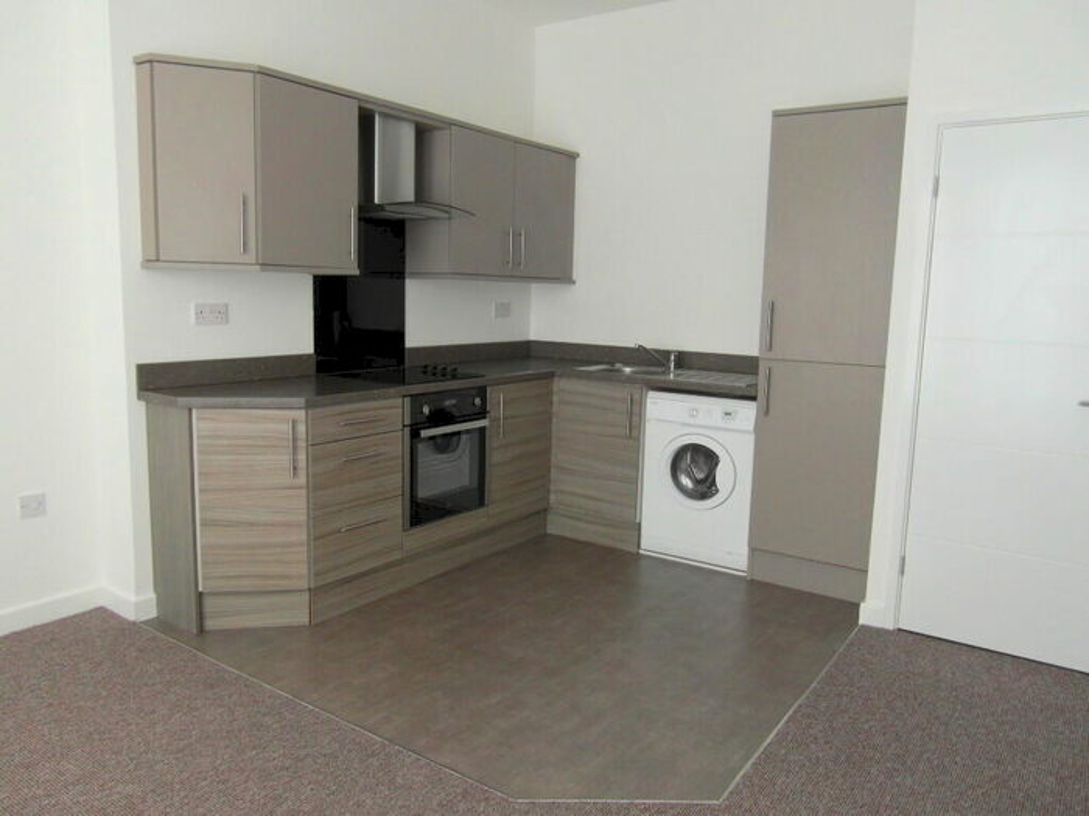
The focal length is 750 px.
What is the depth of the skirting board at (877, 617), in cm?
311.5
